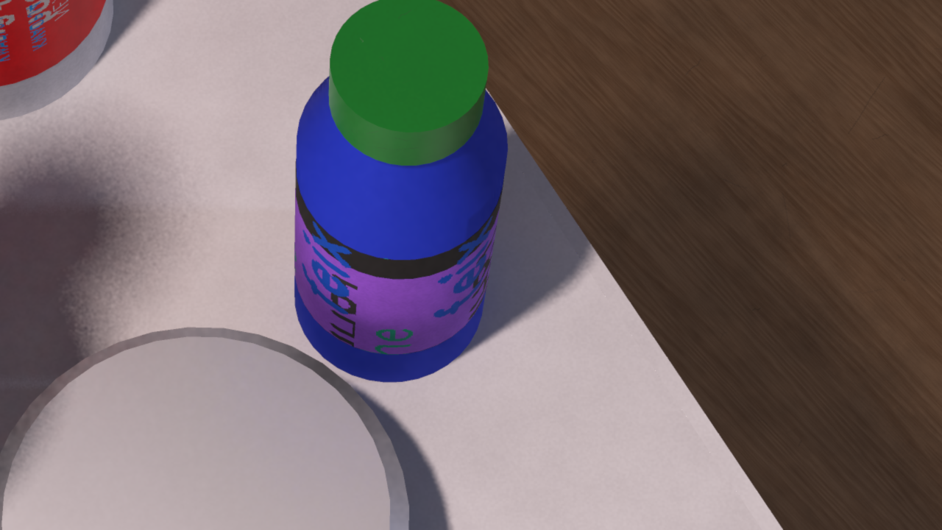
depth from camera for the surface at 285,202
Give it in centimeters. Return JSON.
Answer:
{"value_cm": 61}
the depth at the bottle at 397,192, in centimeters? Return JSON.
Answer:
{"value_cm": 52}
Find the depth of the surface at 464,450. Give it in centimeters. Return JSON.
Answer:
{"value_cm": 58}
Let me know how far beyond the surface at 350,138 the surface at 573,286 sits along the viewing direction. Give it in centimeters. Return JSON.
Answer:
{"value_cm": 9}
From this vantage point, how far off is the surface at 483,297, in centimeters? Return JSON.
Answer:
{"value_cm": 59}
If you stretched a string from the surface at 132,132 straight to the bottle at 397,192, how long would it be, in centimeters? Return JSON.
Answer:
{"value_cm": 11}
Next, the distance between the surface at 149,468 and the surface at 464,450. Give it in centimeters. Return JSON.
Answer:
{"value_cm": 8}
